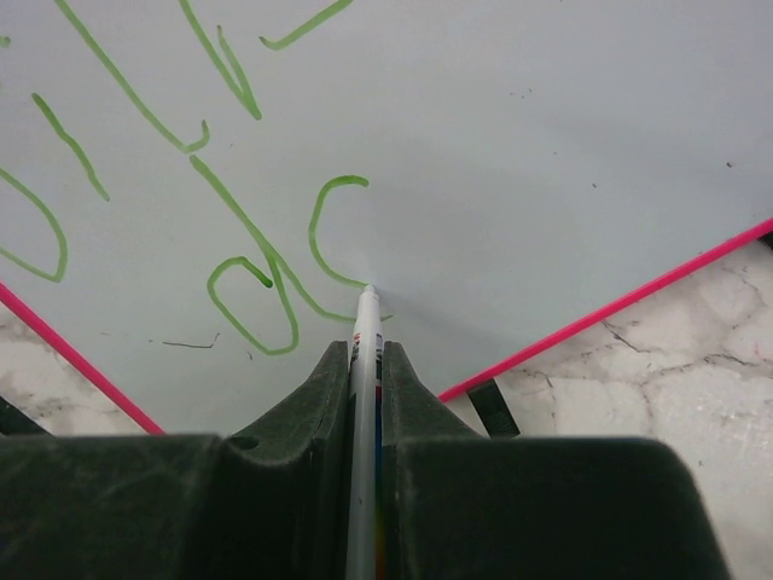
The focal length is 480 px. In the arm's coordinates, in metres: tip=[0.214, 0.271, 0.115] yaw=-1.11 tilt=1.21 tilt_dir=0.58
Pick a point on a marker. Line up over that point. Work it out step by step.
Marker: at (365, 320)
Going straight down, the gripper lands at: (370, 355)
Error right in the picture ≈ -0.005 m
Error up in the picture ≈ 0.013 m
Picture right, in the arm's axes = (cos(yaw), sin(yaw)) = (cos(-1.11), sin(-1.11)) = (0.445, -0.896)
Picture up, in the arm's axes = (-sin(yaw), cos(yaw)) = (0.896, 0.445)
Move = error right × picture right + error up × picture up = -0.005 × (0.445, -0.896) + 0.013 × (0.896, 0.445) = (0.009, 0.010) m
Target = tip + move = (0.214, 0.271) + (0.009, 0.010) = (0.223, 0.281) m
Distance to move = √(0.009² + 0.010²) = 0.013 m
Lined up already (within 0.02 m)? 0.013 < 0.02, so yes
